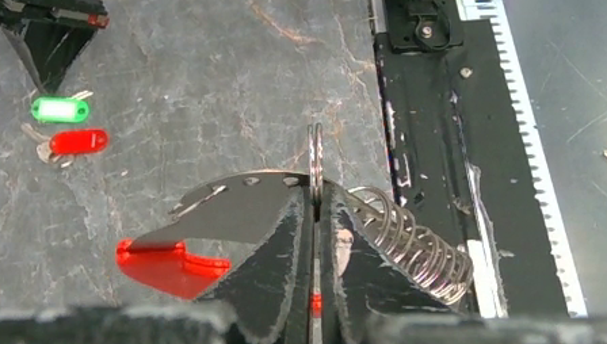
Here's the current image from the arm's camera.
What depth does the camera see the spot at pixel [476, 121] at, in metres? Roughly 0.504 m
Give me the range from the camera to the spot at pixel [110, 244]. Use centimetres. Roughly 47.7 cm
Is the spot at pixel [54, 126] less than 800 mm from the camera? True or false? True
